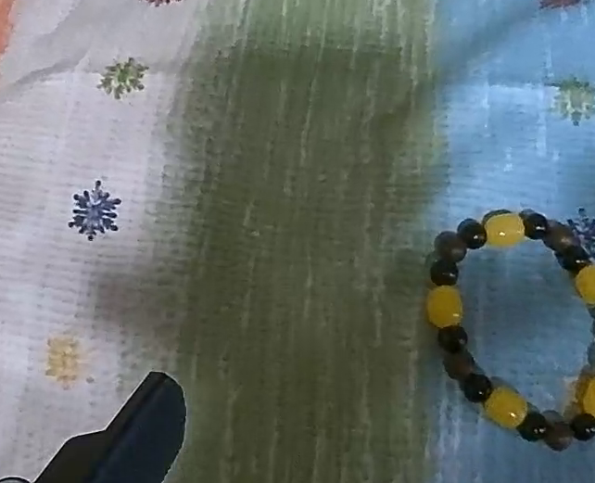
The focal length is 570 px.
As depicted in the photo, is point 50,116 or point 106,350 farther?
point 50,116

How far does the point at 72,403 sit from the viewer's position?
0.625 ft

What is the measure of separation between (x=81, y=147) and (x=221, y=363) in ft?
0.354

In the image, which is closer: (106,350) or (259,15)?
(106,350)

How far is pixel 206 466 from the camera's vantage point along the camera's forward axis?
0.178 meters

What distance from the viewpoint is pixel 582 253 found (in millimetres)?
185

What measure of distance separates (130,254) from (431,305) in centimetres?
11.1

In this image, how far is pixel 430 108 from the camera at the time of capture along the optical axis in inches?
8.42

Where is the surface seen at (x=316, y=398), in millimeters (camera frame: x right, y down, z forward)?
(5, 51, 183)

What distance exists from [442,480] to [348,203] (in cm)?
10.2

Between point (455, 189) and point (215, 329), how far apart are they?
0.326ft

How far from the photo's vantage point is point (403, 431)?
6.91 inches

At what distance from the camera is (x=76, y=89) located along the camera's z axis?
23.5 cm

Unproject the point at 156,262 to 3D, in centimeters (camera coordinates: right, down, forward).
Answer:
(-5.2, 0.8, 20.5)

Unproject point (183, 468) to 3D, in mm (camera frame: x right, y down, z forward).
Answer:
(-40, 75, 178)

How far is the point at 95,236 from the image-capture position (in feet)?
0.694

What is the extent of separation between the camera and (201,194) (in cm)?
21.3

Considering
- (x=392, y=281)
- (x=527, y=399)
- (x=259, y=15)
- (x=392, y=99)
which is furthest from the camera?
(x=259, y=15)

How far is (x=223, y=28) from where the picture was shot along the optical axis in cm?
23.9

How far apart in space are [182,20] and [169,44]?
0.014 meters

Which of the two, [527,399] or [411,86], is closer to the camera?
[527,399]

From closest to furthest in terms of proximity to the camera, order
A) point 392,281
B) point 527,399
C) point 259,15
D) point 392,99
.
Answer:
point 527,399 → point 392,281 → point 392,99 → point 259,15

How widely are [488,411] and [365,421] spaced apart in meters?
0.041
